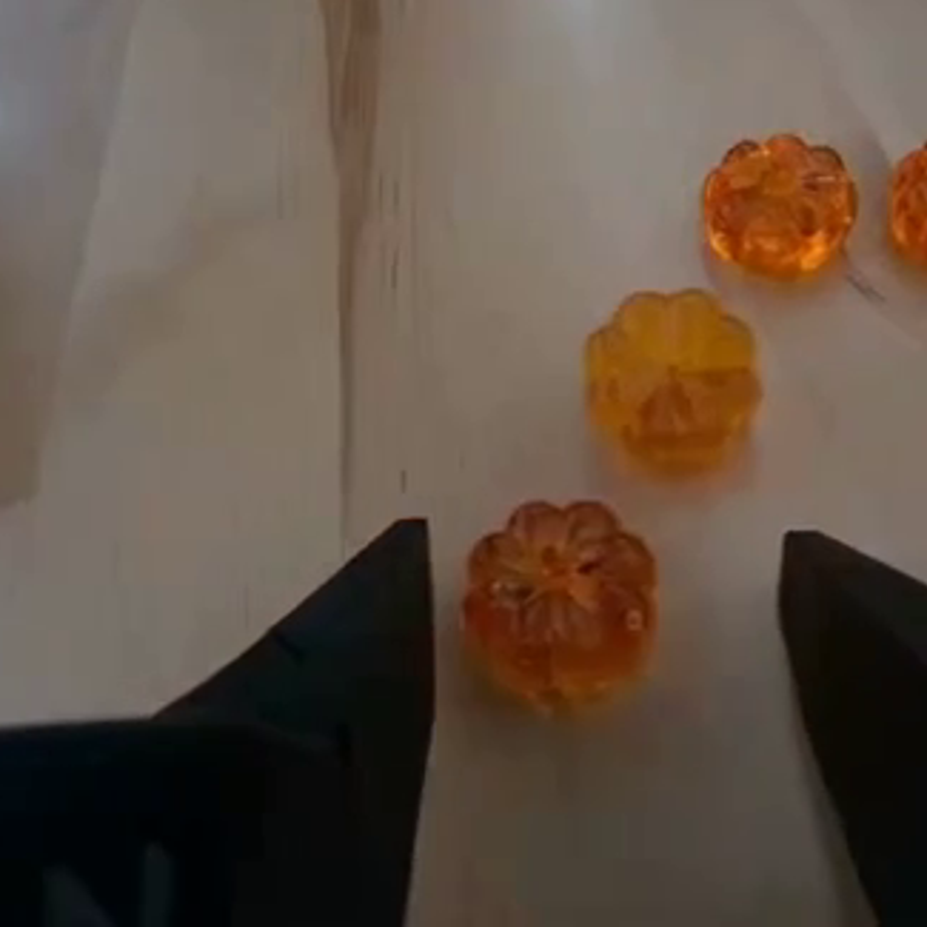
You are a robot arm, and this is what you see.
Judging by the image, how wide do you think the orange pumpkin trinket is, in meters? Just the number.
0.021

